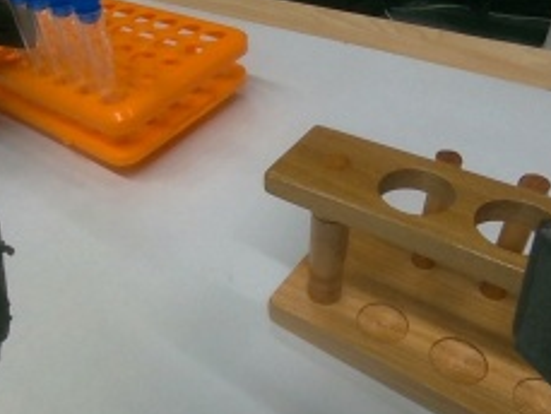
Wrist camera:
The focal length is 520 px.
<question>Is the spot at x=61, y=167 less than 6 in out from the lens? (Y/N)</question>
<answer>N</answer>
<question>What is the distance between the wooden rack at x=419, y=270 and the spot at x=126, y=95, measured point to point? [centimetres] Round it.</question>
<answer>~18 cm</answer>
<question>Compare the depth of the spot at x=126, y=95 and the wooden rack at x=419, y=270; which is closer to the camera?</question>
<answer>the wooden rack at x=419, y=270</answer>
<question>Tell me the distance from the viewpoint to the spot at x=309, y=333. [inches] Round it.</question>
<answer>~9 in</answer>
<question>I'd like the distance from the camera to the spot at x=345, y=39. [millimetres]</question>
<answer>~482 mm</answer>
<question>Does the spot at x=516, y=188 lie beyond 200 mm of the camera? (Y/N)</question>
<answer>N</answer>
